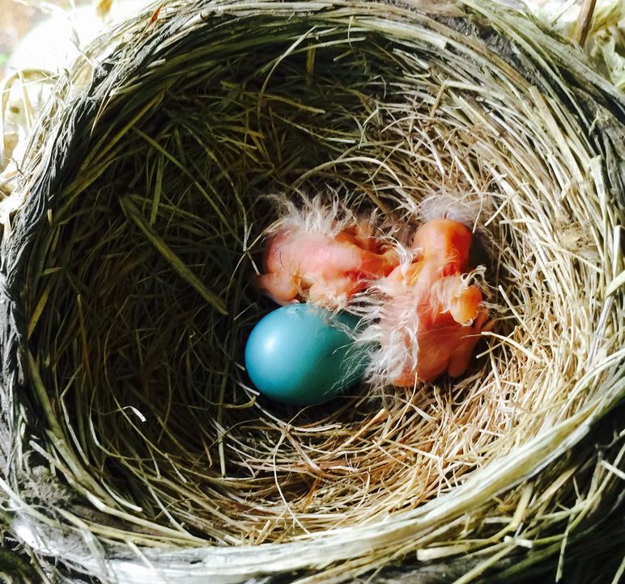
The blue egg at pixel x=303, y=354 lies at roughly 21.4 centimetres from the camera.
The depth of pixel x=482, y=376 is 22.1 centimetres.
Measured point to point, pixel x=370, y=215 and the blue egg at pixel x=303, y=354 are 4.2 centimetres apart.
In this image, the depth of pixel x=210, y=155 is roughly 22.3 centimetres.
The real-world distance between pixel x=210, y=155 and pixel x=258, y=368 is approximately 4.9 centimetres.
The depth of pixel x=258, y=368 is 21.9 centimetres.
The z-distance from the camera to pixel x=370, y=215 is 23.7 centimetres.
